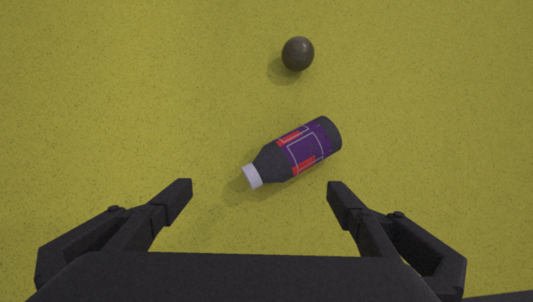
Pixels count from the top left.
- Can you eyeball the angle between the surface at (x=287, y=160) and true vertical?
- 76 deg.
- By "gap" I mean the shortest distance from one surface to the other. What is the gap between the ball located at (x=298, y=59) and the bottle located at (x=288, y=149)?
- 0.075 m.
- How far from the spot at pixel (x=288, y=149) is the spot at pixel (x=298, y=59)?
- 0.131 m.
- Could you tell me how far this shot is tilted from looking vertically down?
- 16 deg.
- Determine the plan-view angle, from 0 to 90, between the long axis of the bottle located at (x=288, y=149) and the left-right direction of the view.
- 30 deg.
